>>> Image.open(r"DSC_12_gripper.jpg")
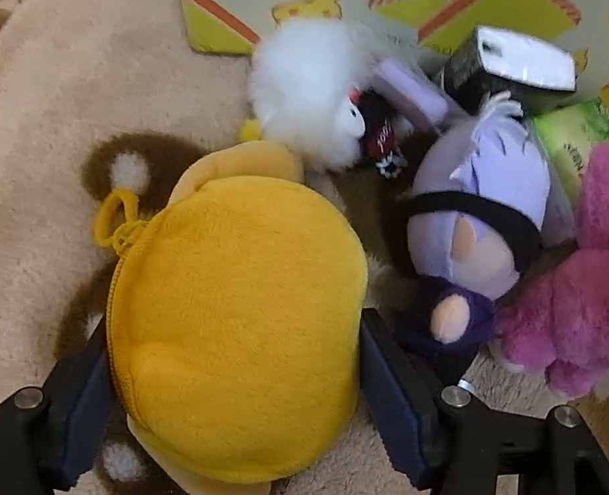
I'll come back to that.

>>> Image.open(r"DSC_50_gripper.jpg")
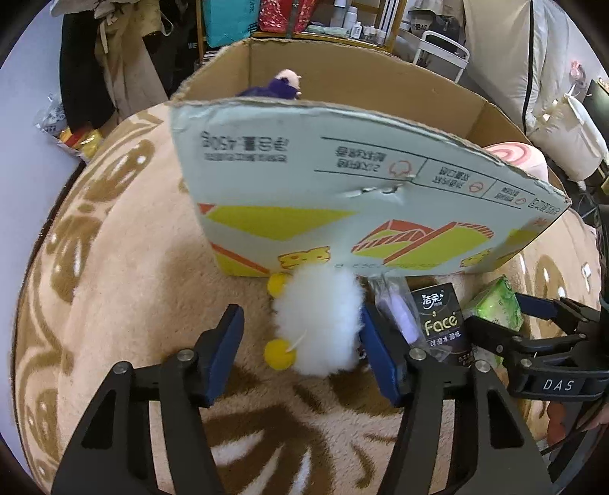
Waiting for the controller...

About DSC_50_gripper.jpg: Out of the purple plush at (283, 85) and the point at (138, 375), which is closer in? point at (138, 375)
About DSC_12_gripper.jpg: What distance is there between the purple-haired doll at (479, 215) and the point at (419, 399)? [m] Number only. 0.060
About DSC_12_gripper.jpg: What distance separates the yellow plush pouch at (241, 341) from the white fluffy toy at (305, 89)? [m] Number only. 0.081
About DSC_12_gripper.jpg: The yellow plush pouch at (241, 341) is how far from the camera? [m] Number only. 0.095
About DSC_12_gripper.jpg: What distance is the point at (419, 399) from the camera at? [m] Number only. 0.083
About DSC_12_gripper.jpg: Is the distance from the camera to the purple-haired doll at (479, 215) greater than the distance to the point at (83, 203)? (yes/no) No.
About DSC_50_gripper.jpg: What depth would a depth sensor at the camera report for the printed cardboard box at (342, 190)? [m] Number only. 0.079
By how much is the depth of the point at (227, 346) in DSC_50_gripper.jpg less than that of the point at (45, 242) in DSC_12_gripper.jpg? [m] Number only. 0.054
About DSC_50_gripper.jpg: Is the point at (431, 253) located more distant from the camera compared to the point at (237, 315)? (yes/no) Yes.
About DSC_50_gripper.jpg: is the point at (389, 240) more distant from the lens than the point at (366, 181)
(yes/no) Yes.
